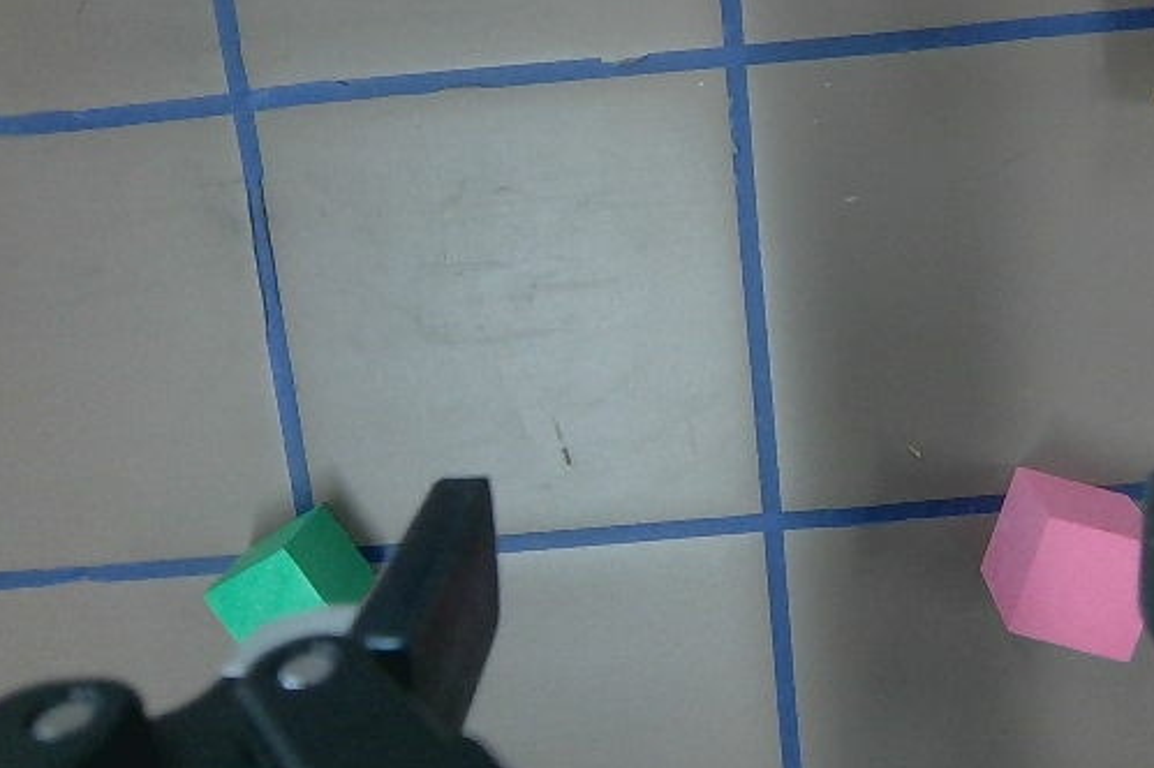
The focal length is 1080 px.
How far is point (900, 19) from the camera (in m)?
0.509
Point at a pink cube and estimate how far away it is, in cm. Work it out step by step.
Position in the image: (1062, 554)
Edges: (1050, 642), (1091, 486)
Span in the image = √((1091 - 1050)² + (642 - 486)²) = 161 px
Physical span ≈ 7.9 cm
Depth = focal length · physical span / span in the image = 1080 · 7.9 / 161 = 53.0 cm
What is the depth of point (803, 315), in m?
0.536
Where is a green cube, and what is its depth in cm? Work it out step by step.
Position in the image: (308, 565)
Edges: (261, 540), (305, 611)
Span in the image = √((305 - 261)² + (611 - 540)²) = 84 px
Physical span ≈ 4.3 cm
Depth = focal length · physical span / span in the image = 1080 · 4.3 / 84 = 55.3 cm
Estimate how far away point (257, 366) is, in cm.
54.2
